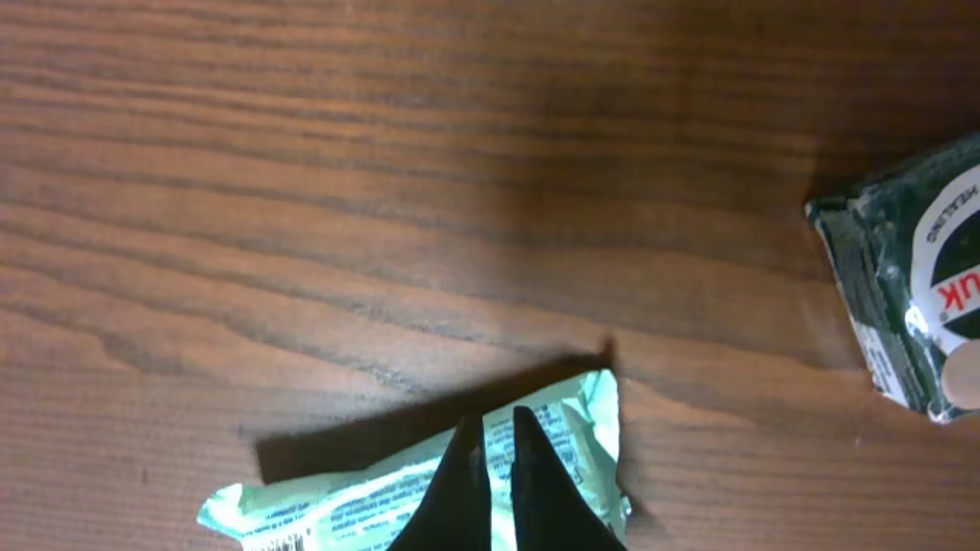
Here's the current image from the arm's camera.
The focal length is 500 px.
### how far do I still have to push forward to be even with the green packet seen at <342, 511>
2.4 cm.

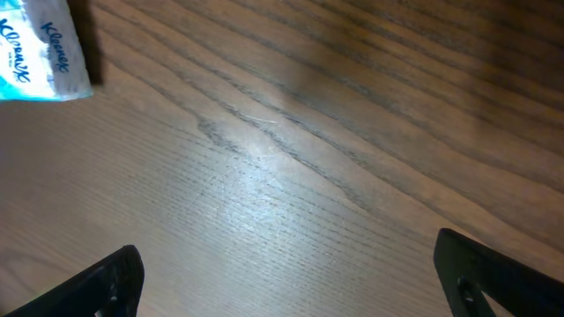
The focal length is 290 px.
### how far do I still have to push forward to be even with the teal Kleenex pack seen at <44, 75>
7.5 cm.

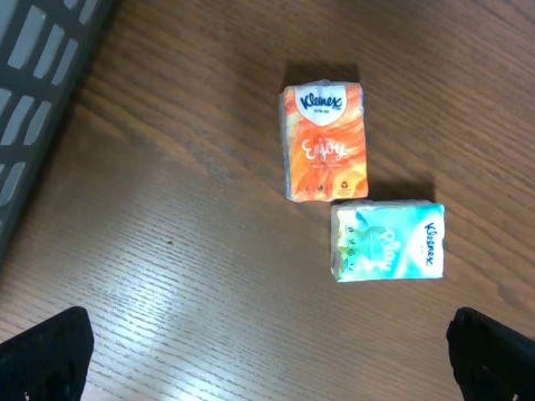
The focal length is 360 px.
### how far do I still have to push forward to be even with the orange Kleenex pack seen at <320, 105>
16.2 cm.

